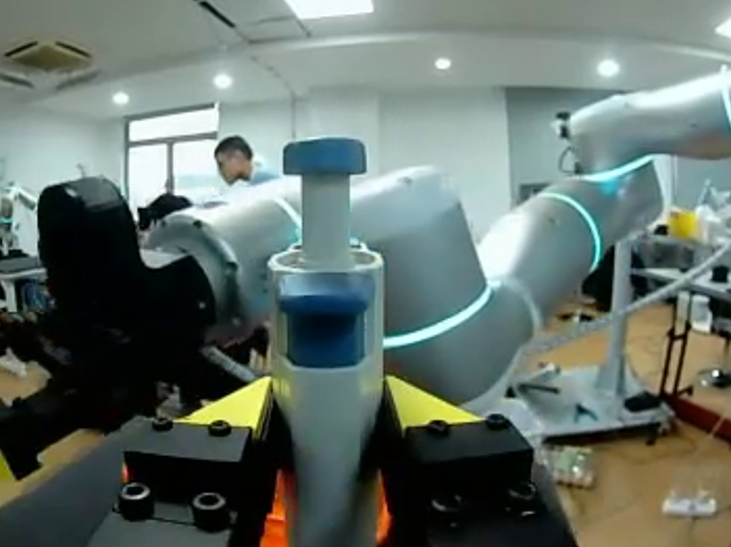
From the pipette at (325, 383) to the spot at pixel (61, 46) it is 423 cm.
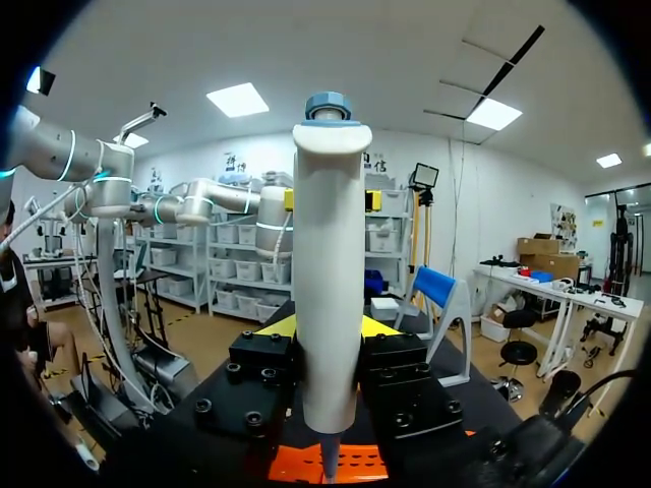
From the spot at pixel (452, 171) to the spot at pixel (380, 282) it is 192 cm.
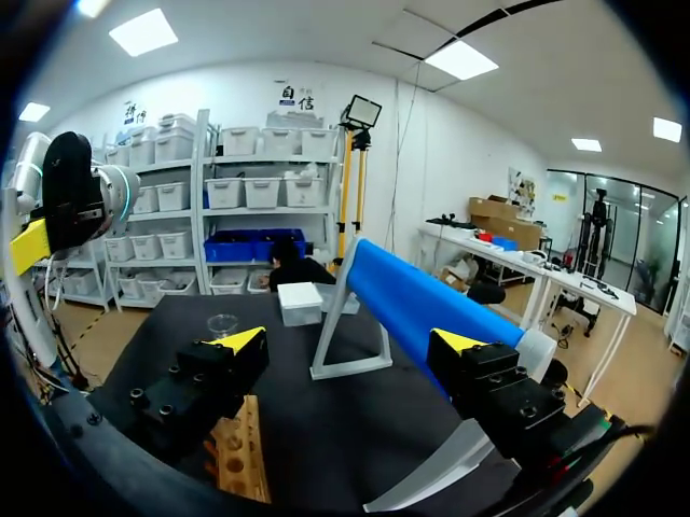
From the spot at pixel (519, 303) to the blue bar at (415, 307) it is 295 cm.
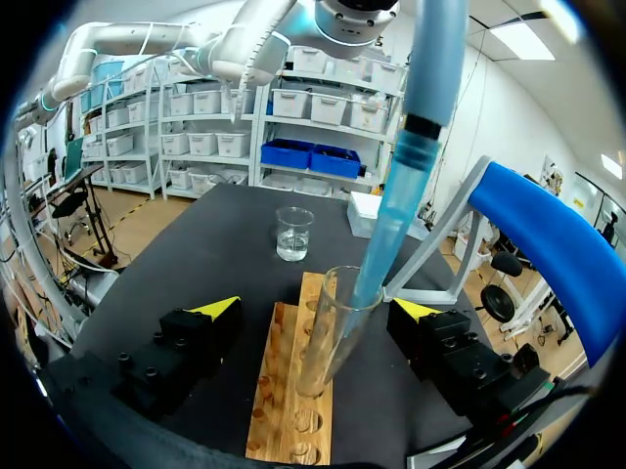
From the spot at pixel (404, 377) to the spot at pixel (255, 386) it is 19 cm.
